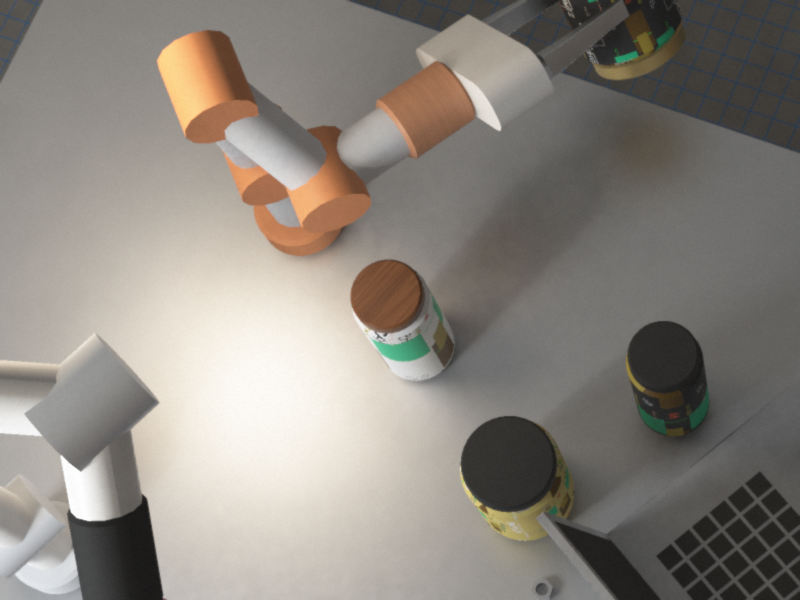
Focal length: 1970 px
How do point [737, 416] and point [754, 72] compare, which is closer to the camera? Point [737, 416].
How far off is point [627, 82] from whoever took this picture? 8.7 feet.
Could you estimate how far the nut at [537, 585] is from the camera? 5.4 feet.
Can you measure the jar at [668, 378] to the nut at [537, 585]? 0.8 feet.
Distance from point [657, 17] to point [692, 35]? 3.5 feet.
Let me know the depth of point [692, 35]. 8.7 feet.
how about the jar at [668, 378], is it farther than 2 feet from the camera Yes.
